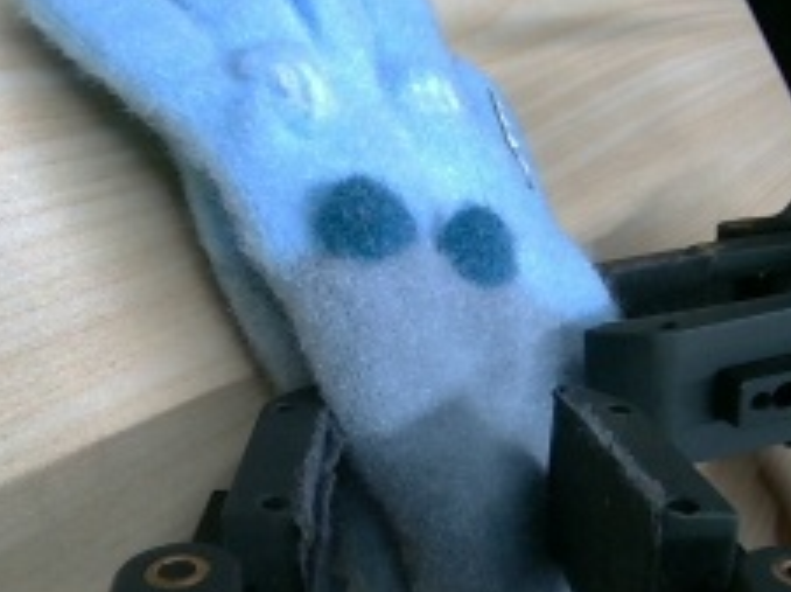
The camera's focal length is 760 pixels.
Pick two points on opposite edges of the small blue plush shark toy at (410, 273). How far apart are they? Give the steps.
True size ≈ 4.6 cm
Edge pixels: (256, 352), (543, 206)
Apparent size = √((543 − 256)² + (352 − 206)²) = 322 px
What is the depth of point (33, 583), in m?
0.08
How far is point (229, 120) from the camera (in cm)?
8.5
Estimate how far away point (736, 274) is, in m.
0.16
